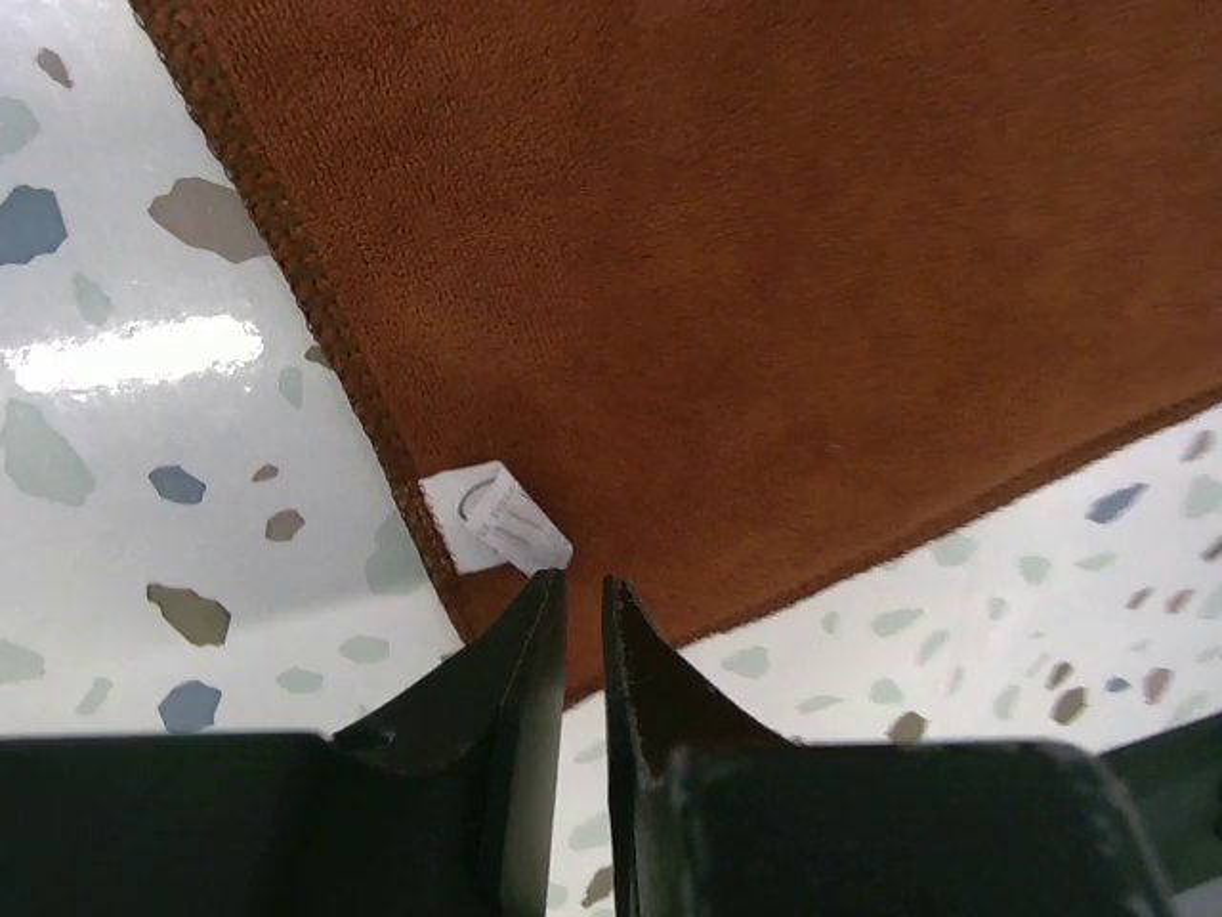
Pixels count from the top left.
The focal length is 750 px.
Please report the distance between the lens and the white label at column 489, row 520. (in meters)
The white label at column 489, row 520 is at a depth of 0.154 m.
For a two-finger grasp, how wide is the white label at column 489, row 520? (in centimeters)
The white label at column 489, row 520 has a width of 2.1 cm.
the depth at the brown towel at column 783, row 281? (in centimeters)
The camera is separated from the brown towel at column 783, row 281 by 15.1 cm.
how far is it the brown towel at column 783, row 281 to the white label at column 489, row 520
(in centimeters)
The vector from the brown towel at column 783, row 281 to the white label at column 489, row 520 has a length of 7.7 cm.
